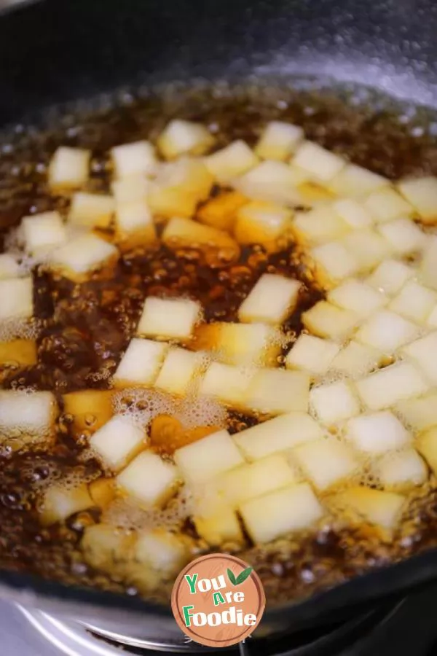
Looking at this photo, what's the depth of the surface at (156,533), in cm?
25.6 centimetres

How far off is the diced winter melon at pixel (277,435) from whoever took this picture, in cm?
27.0 centimetres

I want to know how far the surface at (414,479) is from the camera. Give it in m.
0.263 metres

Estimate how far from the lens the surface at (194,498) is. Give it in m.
0.262 metres

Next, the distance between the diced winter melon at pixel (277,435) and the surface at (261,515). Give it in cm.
2.3 centimetres

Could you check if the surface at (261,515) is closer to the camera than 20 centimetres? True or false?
false

